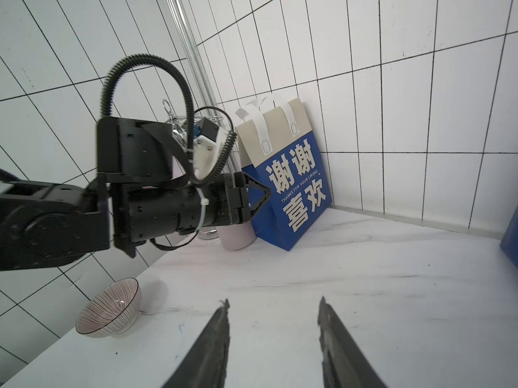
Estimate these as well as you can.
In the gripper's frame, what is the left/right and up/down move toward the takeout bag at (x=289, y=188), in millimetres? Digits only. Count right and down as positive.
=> [34, 113]
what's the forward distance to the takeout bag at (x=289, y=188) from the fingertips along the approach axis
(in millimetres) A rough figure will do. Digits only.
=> 368
